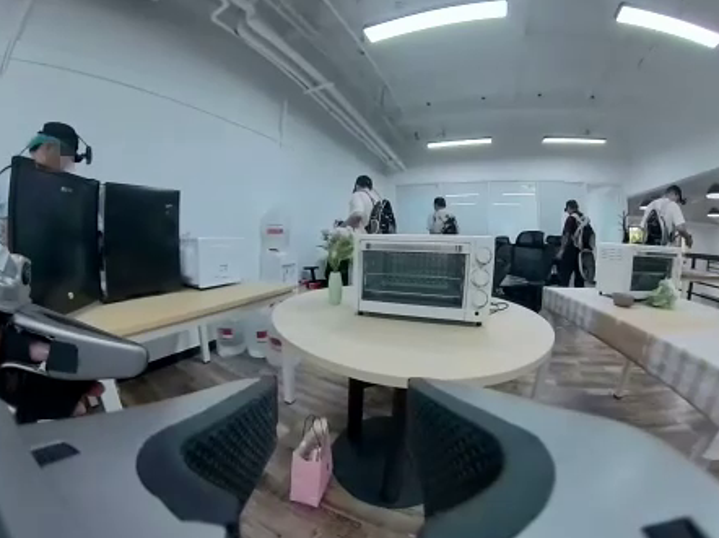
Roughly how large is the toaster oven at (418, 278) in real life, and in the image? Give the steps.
Actual span ≈ 44.2 cm
Opposite edges: (353, 277), (490, 280)
Apparent span = sqrt((490 - 353)^2 + (280 - 277)^2) = 137 px
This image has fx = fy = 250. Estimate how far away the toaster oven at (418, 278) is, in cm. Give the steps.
Distance = focal length * actual span / apparent span = 250 * 44.2 / 137 = 80.7 cm
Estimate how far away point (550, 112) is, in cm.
408.2
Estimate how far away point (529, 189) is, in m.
4.707
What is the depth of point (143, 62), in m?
1.373
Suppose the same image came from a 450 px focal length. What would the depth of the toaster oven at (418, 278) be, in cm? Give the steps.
Distance = focal length * actual span / apparent span = 450 * 44.2 / 137 = 145.2 cm
